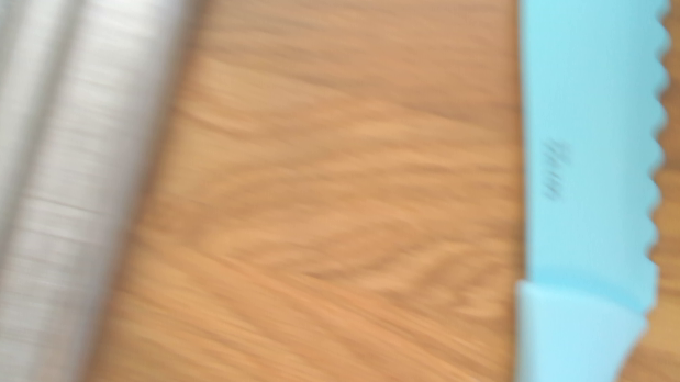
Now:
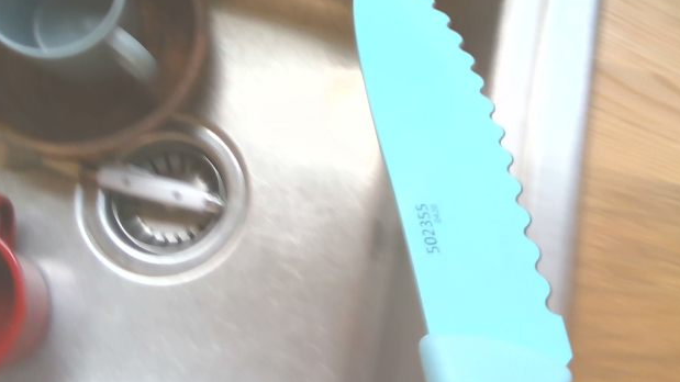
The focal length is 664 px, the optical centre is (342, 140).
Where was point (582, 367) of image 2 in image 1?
[222, 2]
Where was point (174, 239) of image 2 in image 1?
out of view
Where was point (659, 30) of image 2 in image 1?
out of view
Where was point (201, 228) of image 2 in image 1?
out of view
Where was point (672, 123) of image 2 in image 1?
out of view
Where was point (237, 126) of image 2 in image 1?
out of view
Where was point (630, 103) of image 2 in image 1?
out of view
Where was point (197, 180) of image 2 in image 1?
out of view
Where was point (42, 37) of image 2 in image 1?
out of view
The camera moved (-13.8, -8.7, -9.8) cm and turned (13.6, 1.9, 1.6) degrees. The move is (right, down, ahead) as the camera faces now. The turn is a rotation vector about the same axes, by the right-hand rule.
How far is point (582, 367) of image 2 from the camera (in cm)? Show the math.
Match in image 1: (222, 2)
Lens distortion: small
Without the rotation = (222, 2) rotated by (-13.6, -1.9, -1.6) degrees = (200, 165)
Parallax in x = 200 - 582 = -382 px
Pixels from centre = 200 - 342 = -142 px
Depth = (focal length * move right - pixels from centre * move ahead) / parallax = (664 * (-13.8) - (-142) * (-9.8)) / (-382) = (-9163.2 - 1391.6) / (-382) = -10554.8 / (-382) = 27.6 cm
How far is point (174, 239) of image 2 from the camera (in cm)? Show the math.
Match in image 1: out of view, so can't triangulate
Depth by eye ≈ 48.3 cm
